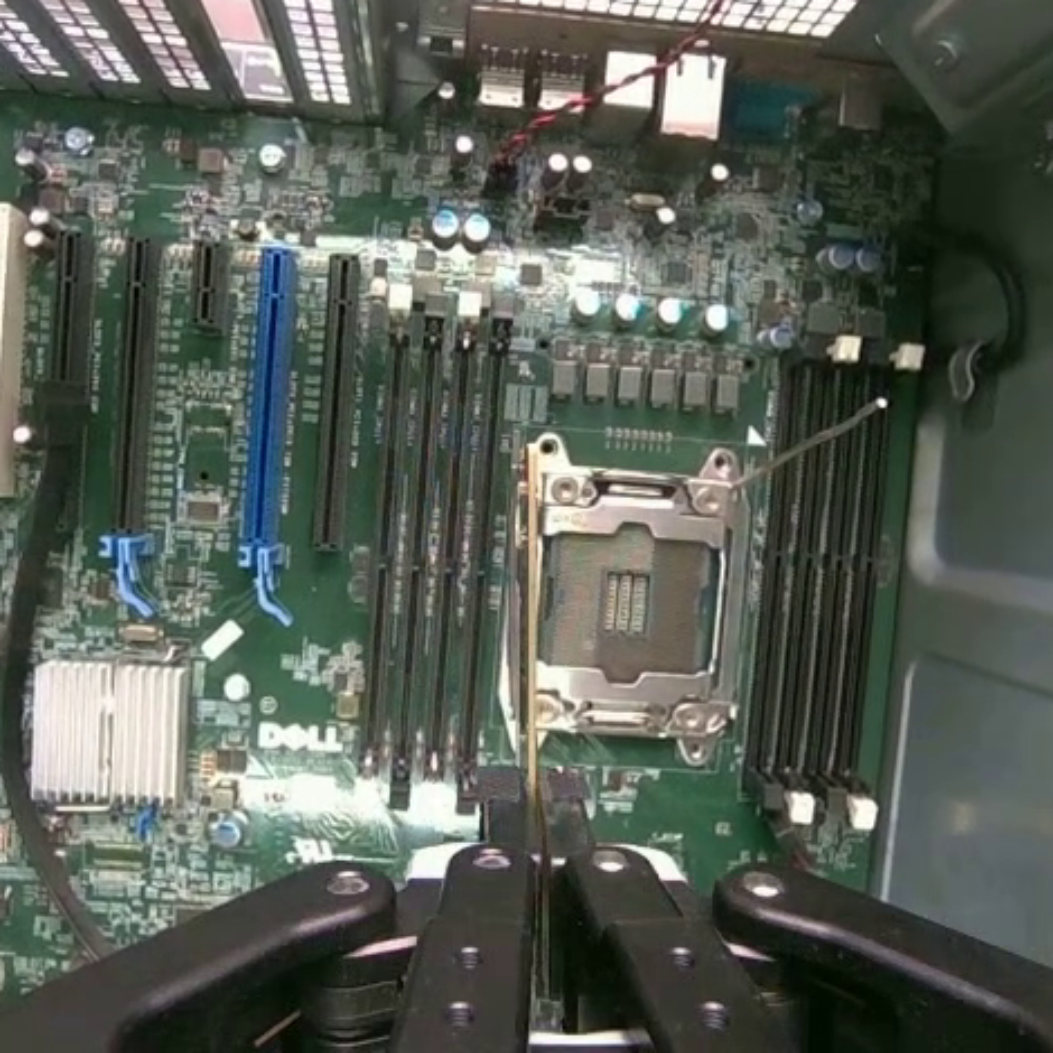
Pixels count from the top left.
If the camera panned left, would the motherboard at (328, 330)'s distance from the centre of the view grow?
no
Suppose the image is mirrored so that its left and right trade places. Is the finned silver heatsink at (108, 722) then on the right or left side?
right
